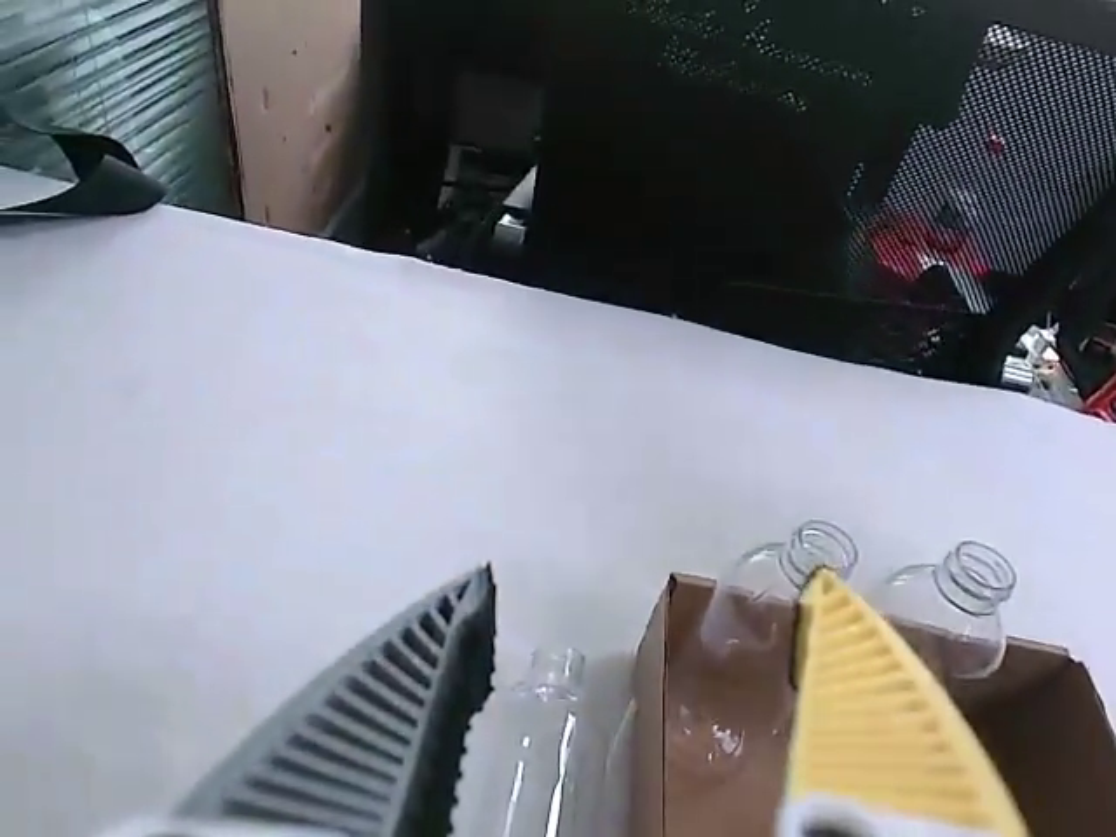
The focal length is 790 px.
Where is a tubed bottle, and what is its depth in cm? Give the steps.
Location: (541, 754)
Opposite edges: (485, 741), (593, 745)
Span in the image = √((593 - 485)² + (745 - 741)²) = 108 px
Physical span ≈ 3.7 cm
Depth = focal length · physical span / span in the image = 790 · 3.7 / 108 = 27.1 cm
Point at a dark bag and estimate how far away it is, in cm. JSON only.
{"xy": [110, 187], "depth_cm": 45.4}
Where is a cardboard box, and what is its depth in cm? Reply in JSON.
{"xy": [1036, 714], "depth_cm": 29.0}
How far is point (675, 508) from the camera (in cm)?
35.6
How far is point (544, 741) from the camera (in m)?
0.269
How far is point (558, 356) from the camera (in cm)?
42.7
